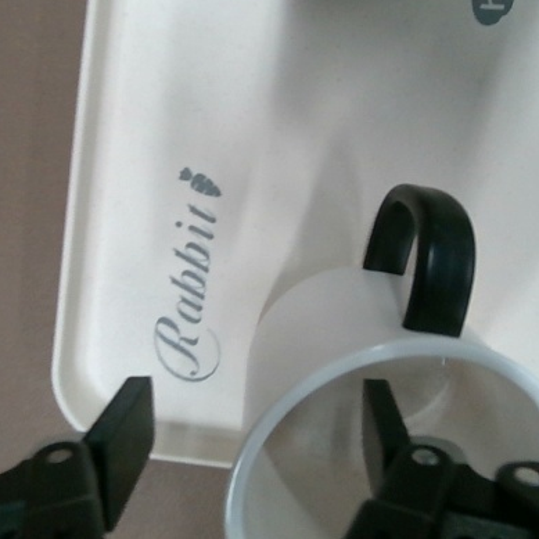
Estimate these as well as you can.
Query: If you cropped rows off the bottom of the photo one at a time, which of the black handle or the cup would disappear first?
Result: the cup
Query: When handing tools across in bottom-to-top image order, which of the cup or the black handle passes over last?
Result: the black handle
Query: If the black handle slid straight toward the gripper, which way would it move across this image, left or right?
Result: left
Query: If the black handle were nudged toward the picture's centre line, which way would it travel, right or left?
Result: left
